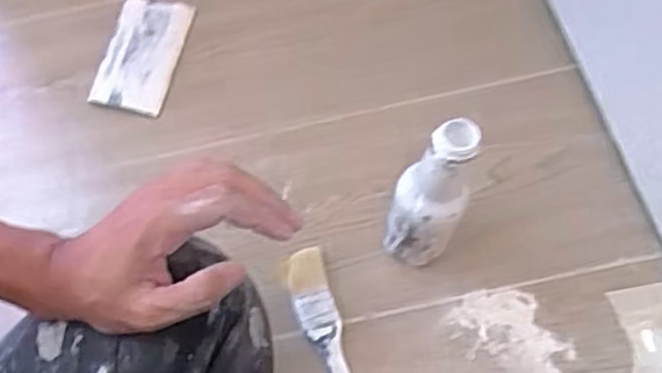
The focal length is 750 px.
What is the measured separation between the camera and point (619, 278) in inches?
27.27

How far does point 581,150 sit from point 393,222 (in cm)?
21.5

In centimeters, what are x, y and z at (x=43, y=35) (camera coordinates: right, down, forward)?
(-29.4, -15.6, 74.4)

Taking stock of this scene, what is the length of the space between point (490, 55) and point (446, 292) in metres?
0.248

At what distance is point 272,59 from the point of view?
2.502ft

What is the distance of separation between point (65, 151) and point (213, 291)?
1.157 feet

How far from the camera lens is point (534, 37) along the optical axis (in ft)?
2.565

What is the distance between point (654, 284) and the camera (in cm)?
69.2

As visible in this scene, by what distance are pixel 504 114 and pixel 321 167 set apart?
0.179 meters

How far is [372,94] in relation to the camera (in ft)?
2.481

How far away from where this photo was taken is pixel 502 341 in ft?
2.181

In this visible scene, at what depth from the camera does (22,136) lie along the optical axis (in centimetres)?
70.1

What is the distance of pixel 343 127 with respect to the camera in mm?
741

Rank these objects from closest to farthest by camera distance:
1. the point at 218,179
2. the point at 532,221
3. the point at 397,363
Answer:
the point at 218,179 → the point at 397,363 → the point at 532,221

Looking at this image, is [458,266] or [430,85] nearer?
[458,266]

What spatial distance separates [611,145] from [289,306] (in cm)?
33.1

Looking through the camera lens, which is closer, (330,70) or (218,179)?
(218,179)

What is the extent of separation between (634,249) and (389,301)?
21.5 cm

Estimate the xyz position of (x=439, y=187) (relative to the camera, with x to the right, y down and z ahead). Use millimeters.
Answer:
(76, 1, 564)

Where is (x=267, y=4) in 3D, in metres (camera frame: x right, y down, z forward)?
(-0.066, -0.187, 0.781)

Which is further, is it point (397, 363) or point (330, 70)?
point (330, 70)

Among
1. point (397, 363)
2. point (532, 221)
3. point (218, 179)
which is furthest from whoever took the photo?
point (532, 221)

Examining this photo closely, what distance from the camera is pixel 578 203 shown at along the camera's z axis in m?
0.723
